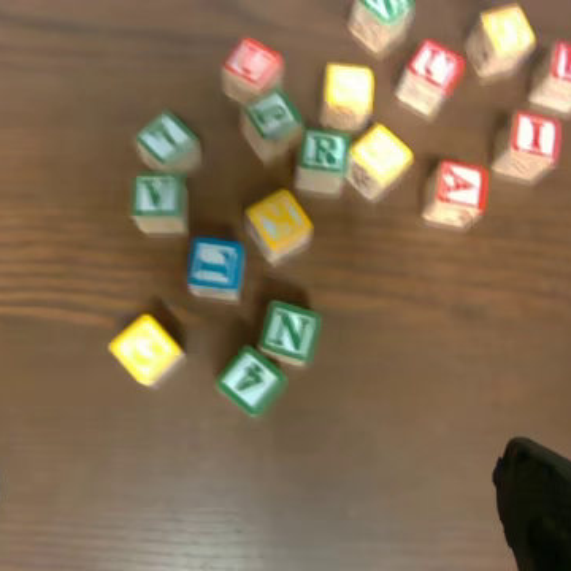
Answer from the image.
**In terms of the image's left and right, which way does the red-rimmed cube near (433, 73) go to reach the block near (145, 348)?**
Left.

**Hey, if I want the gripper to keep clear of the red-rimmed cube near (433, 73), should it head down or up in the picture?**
Down.

